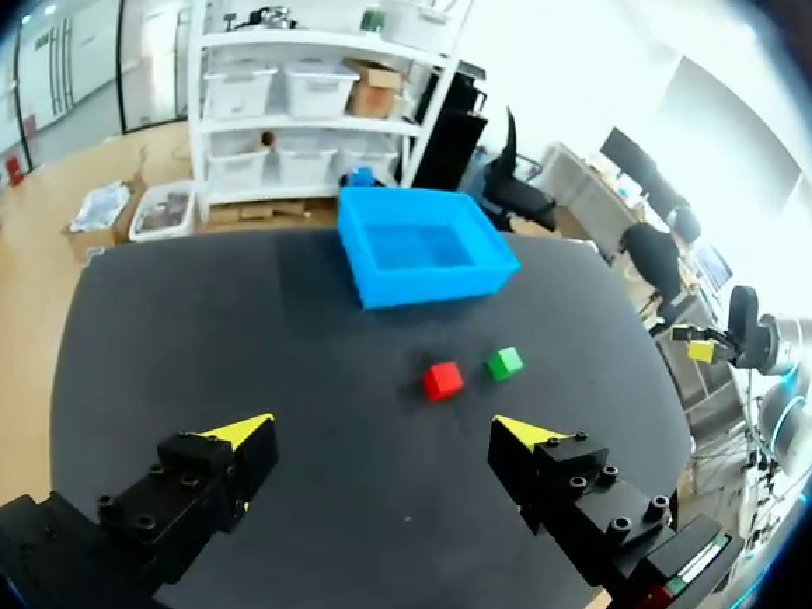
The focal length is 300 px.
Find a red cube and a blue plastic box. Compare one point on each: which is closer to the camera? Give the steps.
Red cube: at (443, 382), depth ≈ 30.1 cm
Blue plastic box: at (418, 244), depth ≈ 45.9 cm
Comparison: 30.1 < 45.9
Closer: red cube
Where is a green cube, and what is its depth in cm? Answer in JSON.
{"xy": [505, 361], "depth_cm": 34.0}
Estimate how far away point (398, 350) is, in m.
0.343
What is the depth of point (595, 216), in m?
2.349
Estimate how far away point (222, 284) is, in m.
0.328
